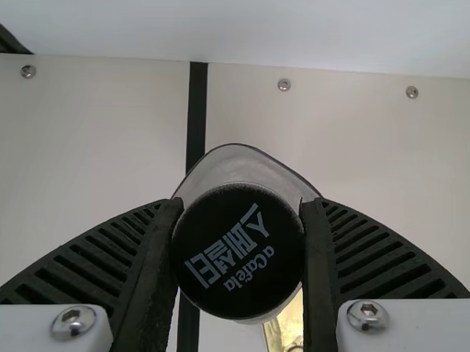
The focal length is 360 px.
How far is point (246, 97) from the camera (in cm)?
37.1
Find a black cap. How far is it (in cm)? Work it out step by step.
Position in the image: (238, 249)
Edge pixels: (238, 183), (238, 319)
Apparent size = 319 - 183 = 136 px
Actual size ≈ 3.8 cm
Depth = focal length · actual size / apparent size = 360 · 3.8 / 136 = 10.1 cm
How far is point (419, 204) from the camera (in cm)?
37.3
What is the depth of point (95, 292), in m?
0.076
